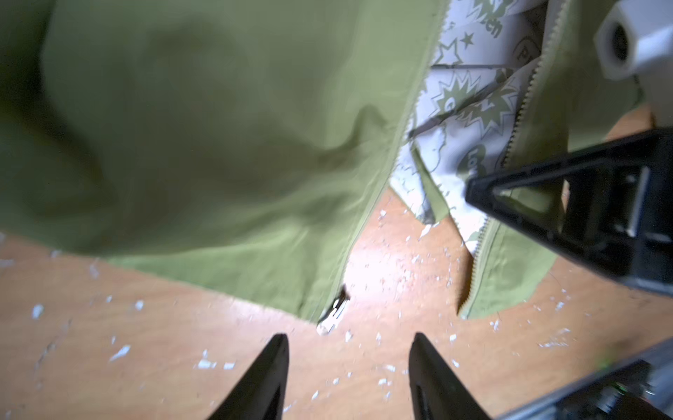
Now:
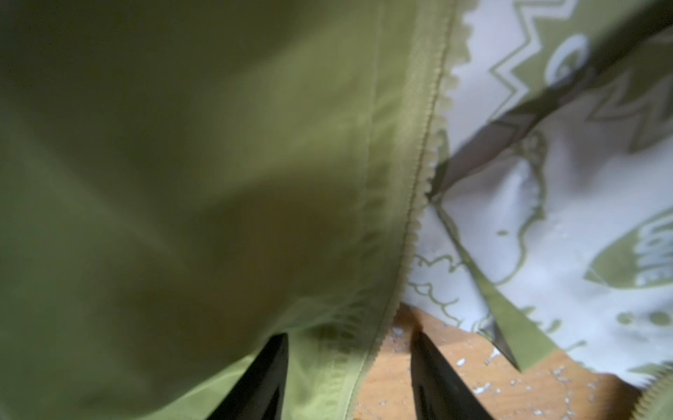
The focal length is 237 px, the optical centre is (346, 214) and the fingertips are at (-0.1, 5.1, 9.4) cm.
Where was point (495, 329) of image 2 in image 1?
[426, 202]
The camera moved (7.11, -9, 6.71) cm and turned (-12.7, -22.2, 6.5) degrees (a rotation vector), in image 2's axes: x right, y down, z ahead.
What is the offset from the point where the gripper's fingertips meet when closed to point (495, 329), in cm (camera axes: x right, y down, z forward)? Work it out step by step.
Match in image 1: (426, 202)
Lens distortion: small
Without the rotation = (426, 202) rotated by (12.7, 22.2, -6.5) degrees = (553, 118)
Shift in y = 118 − 329 = -211 px
Pixels from centre = 118 − 214 = -96 px
Depth = (focal length × move down − pixels from centre × move ahead) ÷ shift = (237 × (-9) − (-96) × 6.71) ÷ (-211) = (-2133 − (-644.16)) ÷ (-211) = -1488.84 ÷ (-211) = 7.1 cm
Right of the camera ≈ 4.4 cm
Down from the camera ≈ 3.2 cm
From the fingertips = (right, down, depth) − fingertips = (4.4, 3.2, 7.1) − (-0.1, 5.1, 9.4) = (4.5, -1.9, -2.3) cm
Is that point where the fingertips would close? no
